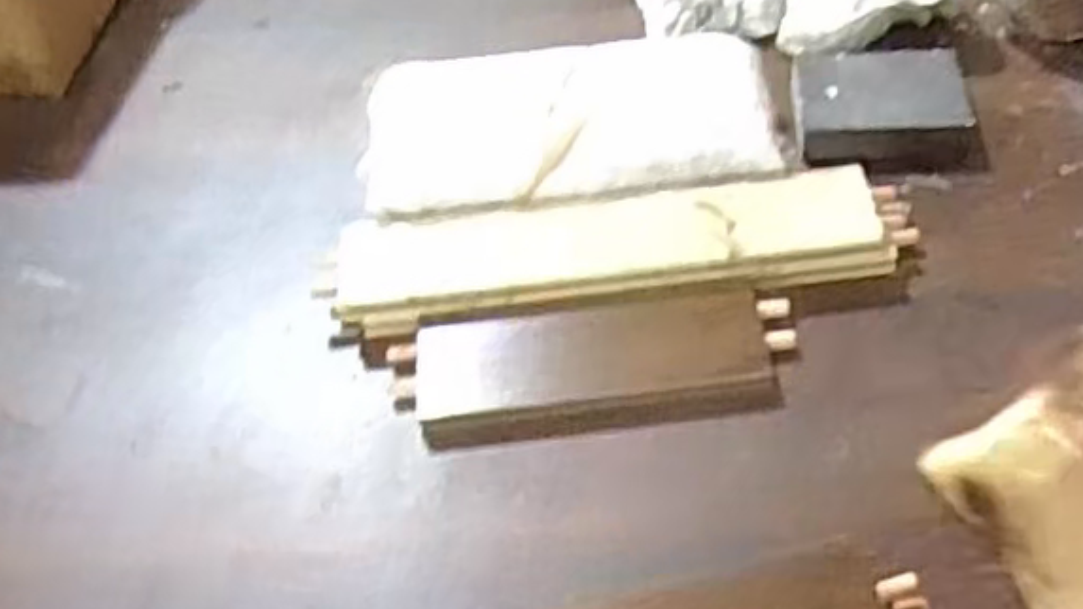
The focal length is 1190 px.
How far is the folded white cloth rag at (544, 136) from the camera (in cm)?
69.1
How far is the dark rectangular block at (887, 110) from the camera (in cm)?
71.1
